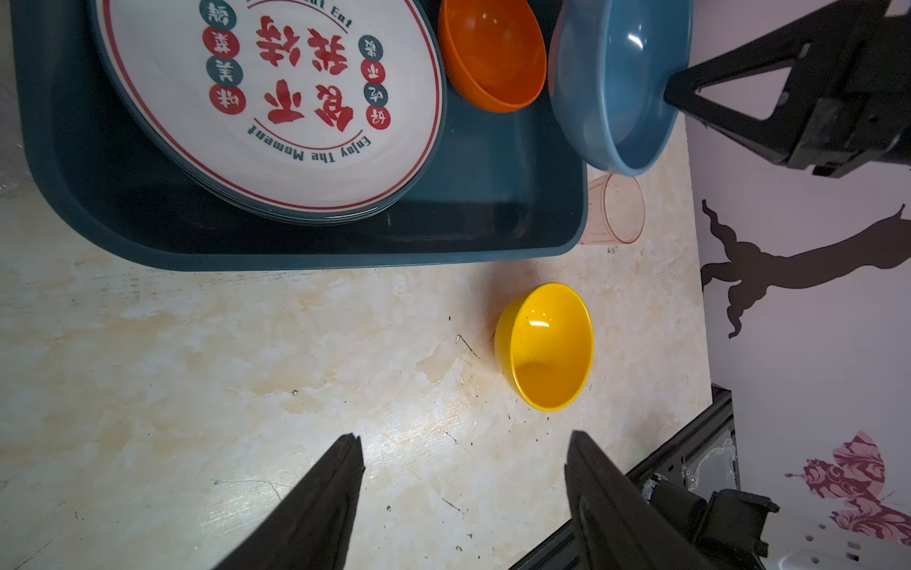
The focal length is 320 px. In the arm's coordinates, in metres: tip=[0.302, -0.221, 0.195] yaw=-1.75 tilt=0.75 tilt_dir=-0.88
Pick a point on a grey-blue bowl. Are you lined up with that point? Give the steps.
Grey-blue bowl: at (621, 42)
Spot straight below the gripper: (335, 360)
Offset right in the picture ~ 0.145 m
Offset up in the picture ~ 0.201 m
Picture right, in the arm's axes = (cos(yaw), sin(yaw)) = (cos(-1.75), sin(-1.75)) = (-0.178, -0.984)
Picture up, in the arm's axes = (-sin(yaw), cos(yaw)) = (0.984, -0.178)
Move = offset right * picture right + offset up * picture up = 0.145 * (-0.178, -0.984) + 0.201 * (0.984, -0.178) = (0.172, -0.178) m
New position = tip + move = (0.302, -0.221) + (0.172, -0.178) = (0.474, -0.399) m
Distance to move = sqrt(0.172**2 + (-0.178)**2) = 0.248 m
Lined up (within 0.02 m)? 0.248 >= 0.02, so no
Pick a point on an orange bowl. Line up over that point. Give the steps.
Orange bowl: at (491, 40)
Spot straight below the gripper: (335, 360)
Offset right in the picture ~ 0.128 m
Offset up in the picture ~ 0.275 m
Picture right, in the arm's axes = (cos(yaw), sin(yaw)) = (cos(-1.75), sin(-1.75)) = (-0.178, -0.984)
Picture up, in the arm's axes = (-sin(yaw), cos(yaw)) = (0.984, -0.178)
Move = offset right * picture right + offset up * picture up = 0.128 * (-0.178, -0.984) + 0.275 * (0.984, -0.178) = (0.248, -0.175) m
New position = tip + move = (0.302, -0.221) + (0.248, -0.175) = (0.550, -0.396) m
Distance to move = sqrt(0.248**2 + (-0.175)**2) = 0.304 m
Lined up already (within 0.02 m)? 0.304 >= 0.02, so no
